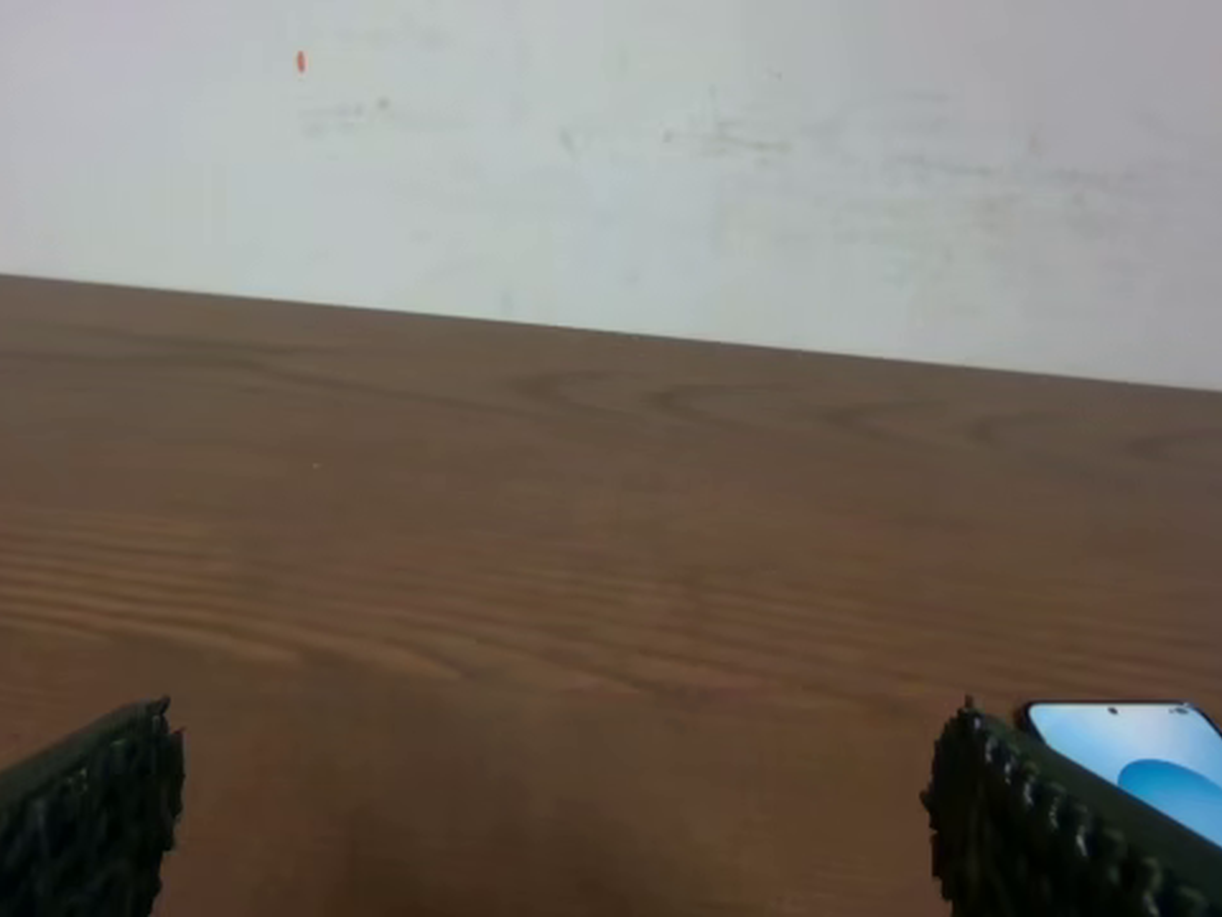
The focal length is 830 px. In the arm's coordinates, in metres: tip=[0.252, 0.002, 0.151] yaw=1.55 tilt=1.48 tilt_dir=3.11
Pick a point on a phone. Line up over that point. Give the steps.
Phone: pixel (1144, 742)
Spot straight below the gripper: below the picture
Offset right in the picture ≈ 0.233 m
Offset up in the picture ≈ 0.143 m
Picture right, in the arm's axes = (cos(yaw), sin(yaw)) = (cos(1.55), sin(1.55)) = (0.021, 1.000)
Picture up, in the arm's axes = (-sin(yaw), cos(yaw)) = (-1.000, 0.021)
Move = offset right · picture right + offset up · picture up = 0.233 · (0.021, 1.000) + 0.143 · (-1.000, 0.021) = (-0.138, 0.236) m
Target = tip + move = (0.252, 0.002) + (-0.138, 0.236) = (0.114, 0.238) m
Distance to move = √((-0.138)² + 0.236²) = 0.273 m
Lined up already (within 0.02 m)? 0.273 ≥ 0.02, so no
